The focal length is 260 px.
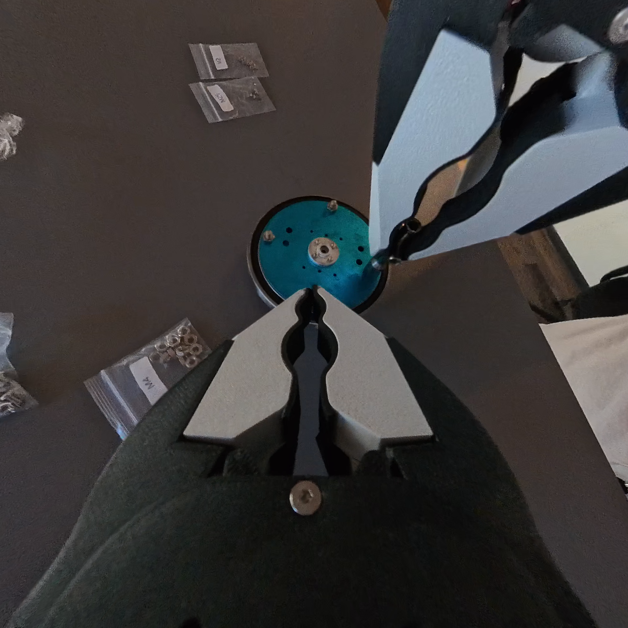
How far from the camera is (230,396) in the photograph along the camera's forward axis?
0.246 ft

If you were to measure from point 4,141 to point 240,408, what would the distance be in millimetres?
228

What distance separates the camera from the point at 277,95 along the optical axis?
0.241 metres

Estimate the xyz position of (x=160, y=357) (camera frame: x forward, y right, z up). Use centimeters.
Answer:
(15.5, -9.0, -2.6)

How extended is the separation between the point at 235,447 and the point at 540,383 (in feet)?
0.772

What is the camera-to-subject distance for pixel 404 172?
99mm

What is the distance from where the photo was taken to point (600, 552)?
16.9 cm

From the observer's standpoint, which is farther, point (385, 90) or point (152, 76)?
point (152, 76)

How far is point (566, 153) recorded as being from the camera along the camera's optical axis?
0.077 metres

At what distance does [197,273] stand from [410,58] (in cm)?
15.5

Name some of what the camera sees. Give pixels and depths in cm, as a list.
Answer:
- blue disc (312, 237): 16.8 cm

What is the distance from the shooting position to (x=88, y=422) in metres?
0.141

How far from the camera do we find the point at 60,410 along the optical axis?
141mm

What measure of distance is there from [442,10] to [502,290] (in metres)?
0.210

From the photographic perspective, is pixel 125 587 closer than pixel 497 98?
Yes

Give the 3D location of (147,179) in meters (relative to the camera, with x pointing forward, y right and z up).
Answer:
(0.192, -0.121, 0.098)

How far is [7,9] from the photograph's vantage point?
214 mm

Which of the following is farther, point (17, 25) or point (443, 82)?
point (17, 25)
